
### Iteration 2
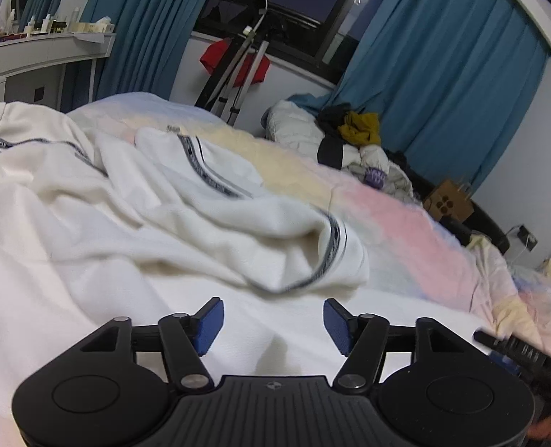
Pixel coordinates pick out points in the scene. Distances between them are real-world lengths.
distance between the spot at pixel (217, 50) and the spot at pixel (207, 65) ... 0.11 m
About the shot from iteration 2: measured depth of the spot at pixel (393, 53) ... 1.23 m
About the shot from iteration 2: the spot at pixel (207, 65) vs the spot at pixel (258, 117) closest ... the spot at pixel (207, 65)

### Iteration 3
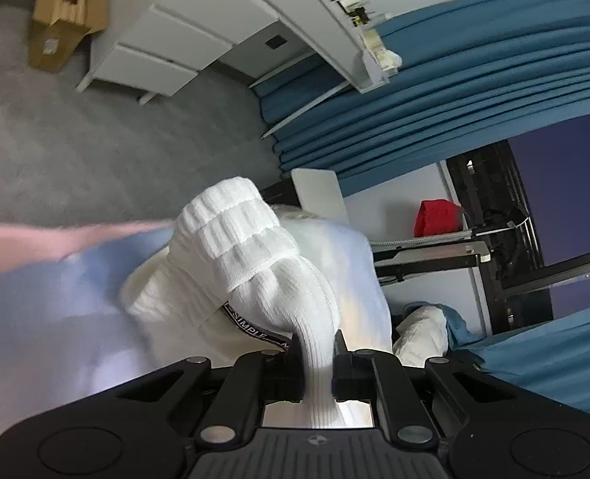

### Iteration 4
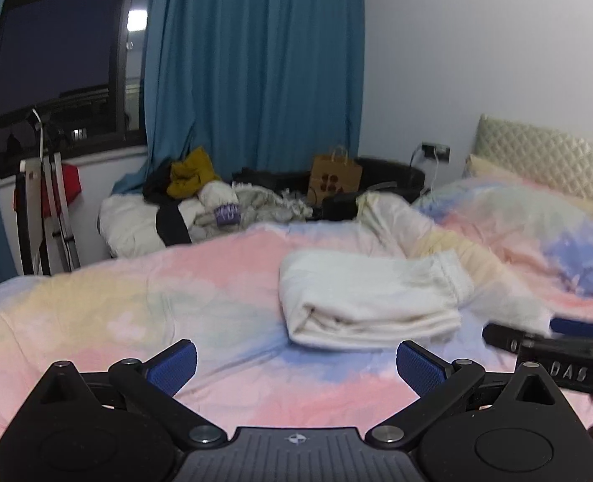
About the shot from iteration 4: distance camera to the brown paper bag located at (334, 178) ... 1.78 m
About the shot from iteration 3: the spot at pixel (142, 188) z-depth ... 1.09 m
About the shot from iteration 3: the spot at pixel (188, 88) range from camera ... 1.44 m
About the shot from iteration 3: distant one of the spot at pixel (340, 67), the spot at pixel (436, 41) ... the spot at pixel (436, 41)
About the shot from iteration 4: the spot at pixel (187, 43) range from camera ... 1.36 m
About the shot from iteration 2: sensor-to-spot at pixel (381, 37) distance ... 1.17 m
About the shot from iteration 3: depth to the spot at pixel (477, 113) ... 1.52 m
